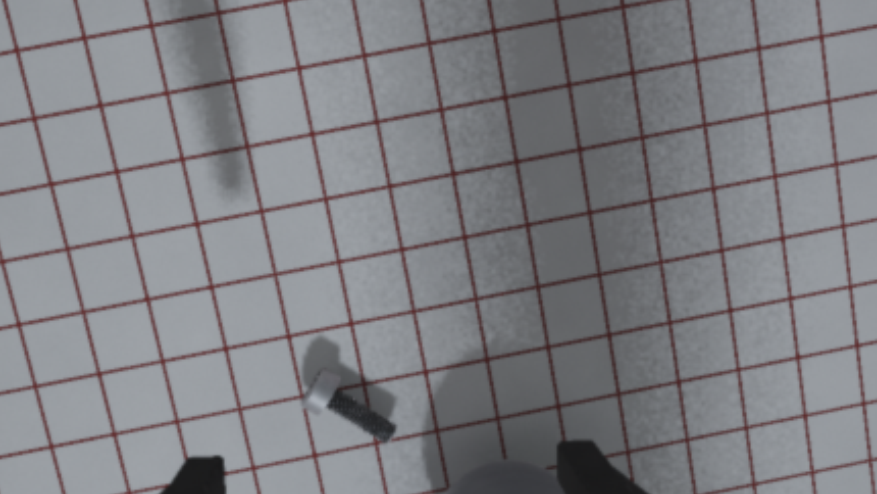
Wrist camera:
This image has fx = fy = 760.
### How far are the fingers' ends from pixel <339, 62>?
around 3.9in

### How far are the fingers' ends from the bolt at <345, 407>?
around 2.0in

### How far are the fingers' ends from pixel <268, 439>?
around 2.7in

